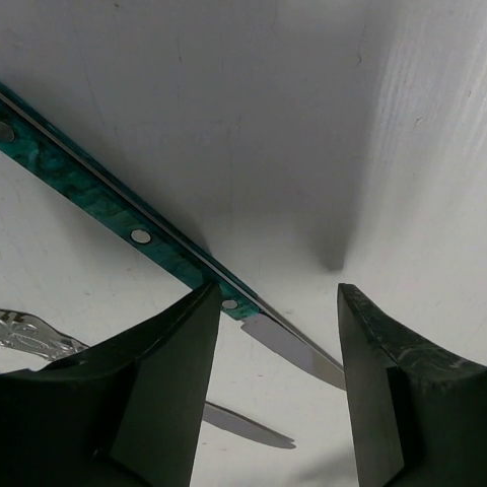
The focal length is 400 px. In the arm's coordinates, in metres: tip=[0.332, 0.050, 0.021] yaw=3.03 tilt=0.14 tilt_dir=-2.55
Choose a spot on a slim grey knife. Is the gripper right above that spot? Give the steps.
Slim grey knife: at (16, 330)
Going straight down, the gripper lands at: (275, 270)
Gap right in the picture ≈ -0.115 m
Gap up in the picture ≈ -0.030 m
Picture right, in the arm's axes = (cos(yaw), sin(yaw)) = (cos(3.03), sin(3.03)) = (-0.994, 0.111)
Picture up, in the arm's axes = (-sin(yaw), cos(yaw)) = (-0.111, -0.994)
Move = gap right · picture right + gap up · picture up = -0.115 · (-0.994, 0.111) + (-0.030) · (-0.111, -0.994) = (0.118, 0.017) m
Goal = tip + move = (0.332, 0.050) + (0.118, 0.017) = (0.450, 0.067) m
Length of the move = √(0.118² + 0.017²) = 0.119 m
Lined up (within 0.02 m)? 0.119 ≥ 0.02, so no
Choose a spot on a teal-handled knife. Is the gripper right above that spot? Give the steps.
Teal-handled knife: at (7, 122)
Going straight down, the gripper lands at: (275, 270)
Gap right in the picture ≈ -0.067 m
Gap up in the picture ≈ 0.069 m
Picture right, in the arm's axes = (cos(yaw), sin(yaw)) = (cos(3.03), sin(3.03)) = (-0.994, 0.111)
Picture up, in the arm's axes = (-sin(yaw), cos(yaw)) = (-0.111, -0.994)
Move = gap right · picture right + gap up · picture up = -0.067 · (-0.994, 0.111) + 0.069 · (-0.111, -0.994) = (0.059, -0.076) m
Goal = tip + move = (0.332, 0.050) + (0.059, -0.076) = (0.391, -0.026) m
Length of the move = √(0.059² + (-0.076)²) = 0.096 m
Lined up (within 0.02 m)? 0.096 ≥ 0.02, so no
